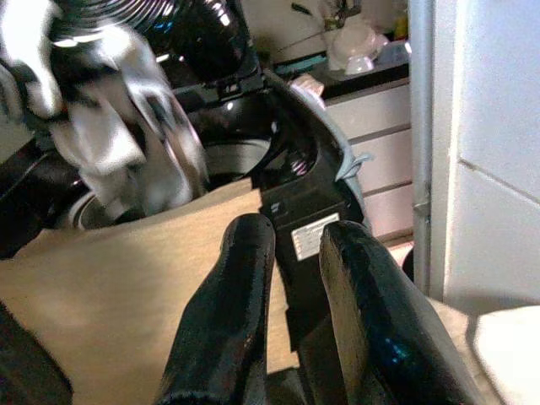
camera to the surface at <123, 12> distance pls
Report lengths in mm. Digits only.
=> 598
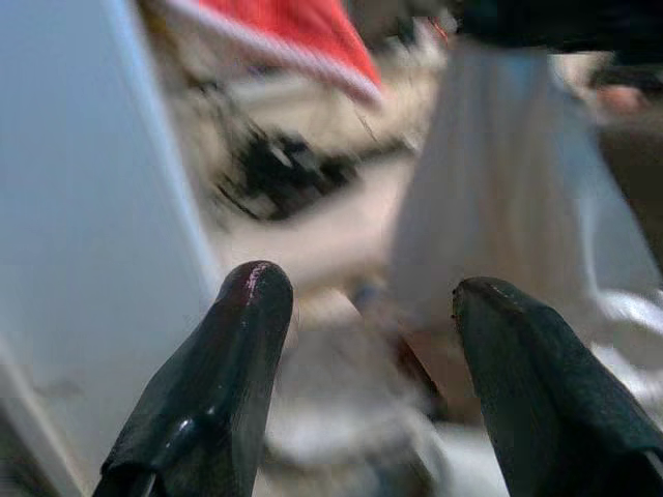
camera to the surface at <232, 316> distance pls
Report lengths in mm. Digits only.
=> 73
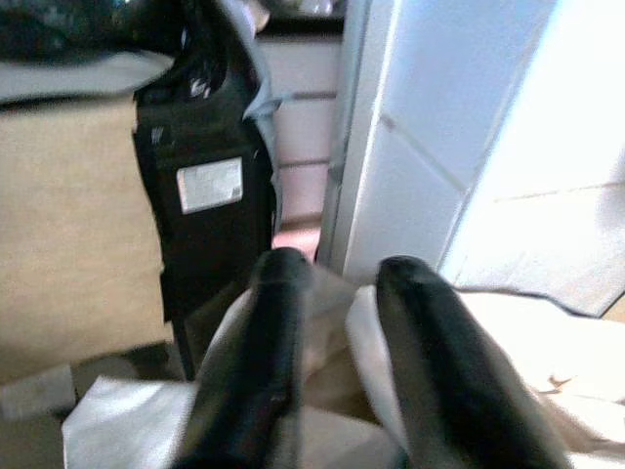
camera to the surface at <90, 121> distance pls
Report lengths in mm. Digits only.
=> 330
